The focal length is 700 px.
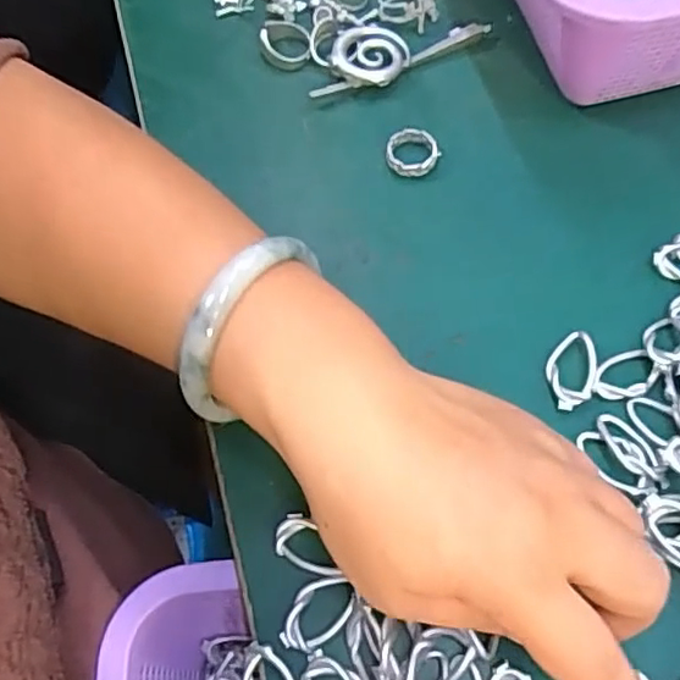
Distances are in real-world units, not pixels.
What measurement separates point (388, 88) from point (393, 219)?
76 mm

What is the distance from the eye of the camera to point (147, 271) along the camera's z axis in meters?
0.243

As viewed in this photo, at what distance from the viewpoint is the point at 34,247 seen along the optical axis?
249mm

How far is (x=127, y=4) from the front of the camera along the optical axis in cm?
38.8

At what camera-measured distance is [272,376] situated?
0.703 ft

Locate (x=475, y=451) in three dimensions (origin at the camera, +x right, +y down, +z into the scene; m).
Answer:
(0.040, 0.033, 0.208)

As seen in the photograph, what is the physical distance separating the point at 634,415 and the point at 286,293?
15.0 centimetres

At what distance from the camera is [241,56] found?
0.372 metres

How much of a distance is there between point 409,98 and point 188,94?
114 millimetres

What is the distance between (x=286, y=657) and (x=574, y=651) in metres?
0.100

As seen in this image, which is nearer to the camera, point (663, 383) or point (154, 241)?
point (154, 241)

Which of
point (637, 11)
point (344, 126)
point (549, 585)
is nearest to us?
point (549, 585)

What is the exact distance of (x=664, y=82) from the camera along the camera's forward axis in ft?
1.121

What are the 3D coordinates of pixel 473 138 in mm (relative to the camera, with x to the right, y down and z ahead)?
(65, -98, 346)

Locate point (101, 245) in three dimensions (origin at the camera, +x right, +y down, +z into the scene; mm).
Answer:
(-81, -32, 242)

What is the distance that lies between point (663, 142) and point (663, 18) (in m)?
0.086

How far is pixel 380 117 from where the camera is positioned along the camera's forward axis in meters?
0.351

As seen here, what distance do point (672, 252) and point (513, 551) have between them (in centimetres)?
17.8

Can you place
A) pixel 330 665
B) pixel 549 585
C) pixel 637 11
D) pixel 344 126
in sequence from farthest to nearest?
pixel 344 126 → pixel 637 11 → pixel 330 665 → pixel 549 585

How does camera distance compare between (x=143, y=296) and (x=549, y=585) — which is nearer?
(x=549, y=585)

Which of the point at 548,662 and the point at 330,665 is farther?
the point at 330,665

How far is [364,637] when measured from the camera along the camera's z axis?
24.2cm

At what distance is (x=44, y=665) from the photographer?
7.77 inches
